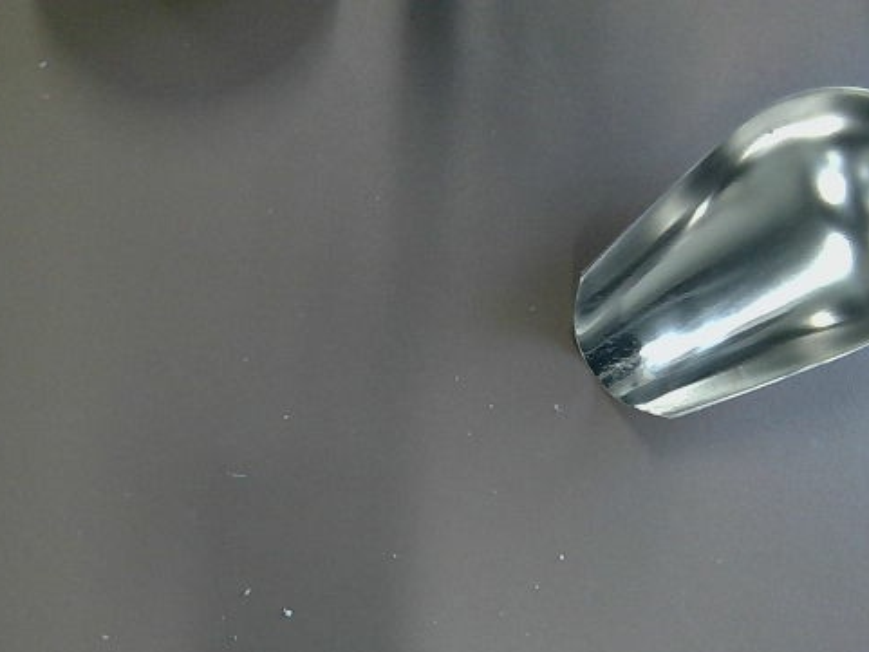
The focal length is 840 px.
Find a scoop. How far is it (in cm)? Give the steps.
Pixel: (763, 253)
Endpoints: (755, 116), (856, 350)
Size in pixels = sqrt((856 - 755)**2 + (350 - 116)**2) = 255 px
Real size ~ 9.7 cm
Distance from the camera = focal length * real size / size in pixels = 840 * 9.7 / 255 = 32.0 cm
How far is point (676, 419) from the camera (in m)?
0.35
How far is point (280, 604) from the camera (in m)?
0.35
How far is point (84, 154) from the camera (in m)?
0.36
